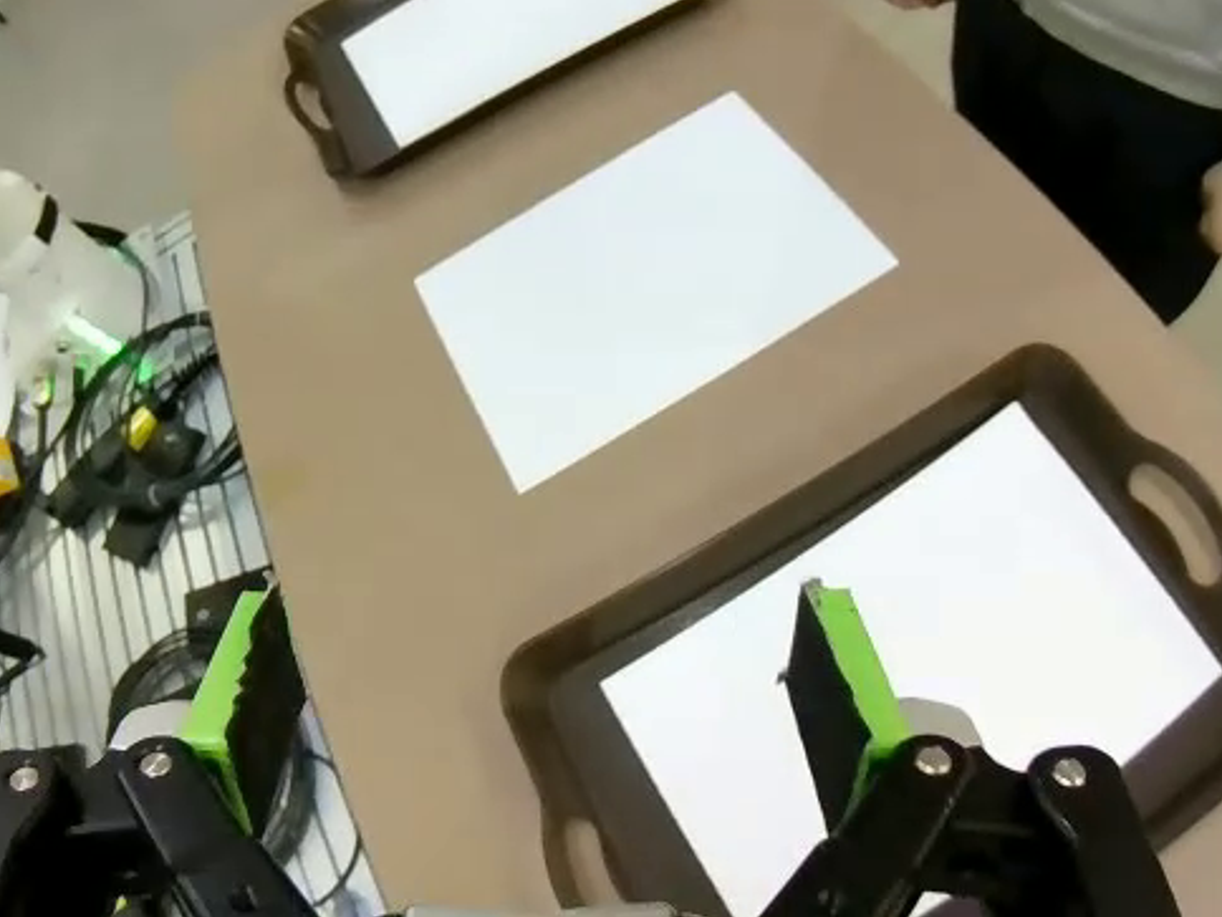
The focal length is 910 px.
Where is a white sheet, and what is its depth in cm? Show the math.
Position in the image: (705, 243)
Endpoints: (465, 388), (817, 176)
Span in pixels = sqrt((817 - 465)^2 + (388 - 176)^2) = 411 px
Actual span: about 29.7 cm
Depth = focal length * actual span / span in pixels = 910 * 29.7 / 411 = 65.8 cm
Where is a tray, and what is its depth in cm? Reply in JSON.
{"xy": [329, 99], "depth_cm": 85.6}
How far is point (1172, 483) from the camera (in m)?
0.435
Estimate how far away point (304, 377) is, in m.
0.695
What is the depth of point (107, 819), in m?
0.091
